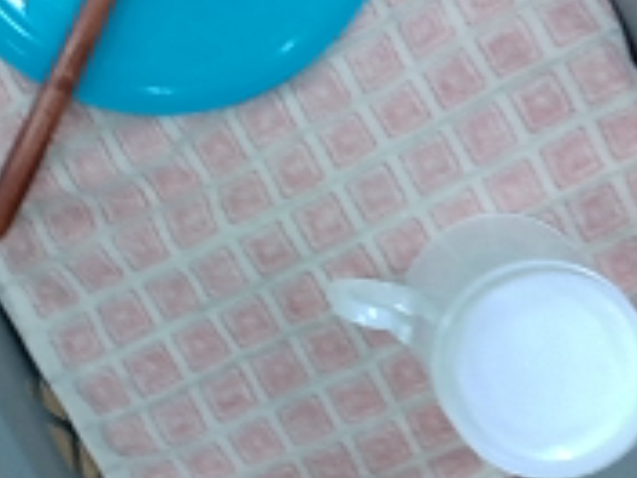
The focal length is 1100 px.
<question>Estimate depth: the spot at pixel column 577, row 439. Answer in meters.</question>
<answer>approximately 0.343 meters</answer>
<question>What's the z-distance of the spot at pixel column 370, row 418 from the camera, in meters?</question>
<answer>approximately 0.426 meters</answer>
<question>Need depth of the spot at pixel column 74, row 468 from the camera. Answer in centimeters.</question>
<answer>approximately 44.2 centimeters</answer>
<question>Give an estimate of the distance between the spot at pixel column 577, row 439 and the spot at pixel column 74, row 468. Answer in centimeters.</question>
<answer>approximately 20.6 centimeters</answer>
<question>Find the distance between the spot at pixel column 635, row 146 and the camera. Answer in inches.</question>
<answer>approximately 15.8 inches</answer>
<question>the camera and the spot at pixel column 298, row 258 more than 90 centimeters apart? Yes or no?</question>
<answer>no</answer>
